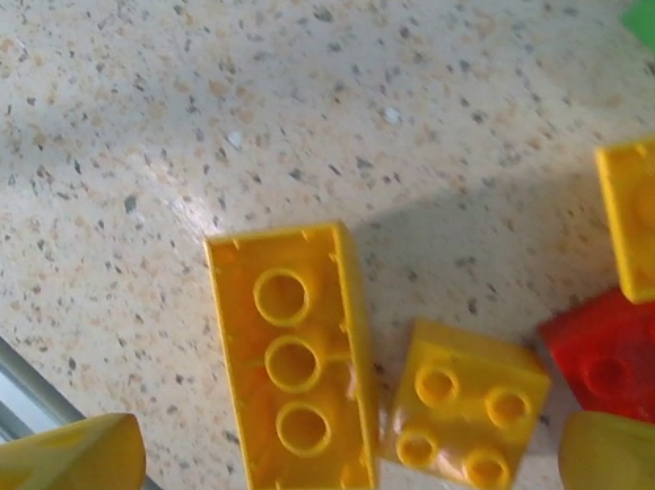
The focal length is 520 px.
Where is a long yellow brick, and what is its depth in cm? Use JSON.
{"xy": [296, 357], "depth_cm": 12.2}
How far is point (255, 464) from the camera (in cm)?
12.3
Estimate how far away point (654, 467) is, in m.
0.068
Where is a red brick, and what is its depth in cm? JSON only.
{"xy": [650, 368], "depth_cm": 10.6}
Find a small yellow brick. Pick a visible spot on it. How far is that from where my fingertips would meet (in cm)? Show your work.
Where the fingertips would meet: pixel (350, 439), depth ~ 9.3 cm
Small yellow brick: pixel (466, 407), depth ~ 11.5 cm
Ahead = object depth - fingertip depth = 11.5 - 9.3 = 2.2 cm
Right of the fingertips ~ 2.6 cm
Down from the fingertips ~ 0.1 cm
Total distance = sqrt(ahead**2 + right**2 + down**2) = sqrt(2.2**2 + 2.6**2 + 0.1**2) = 3.4 cm
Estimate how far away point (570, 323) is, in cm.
11.9
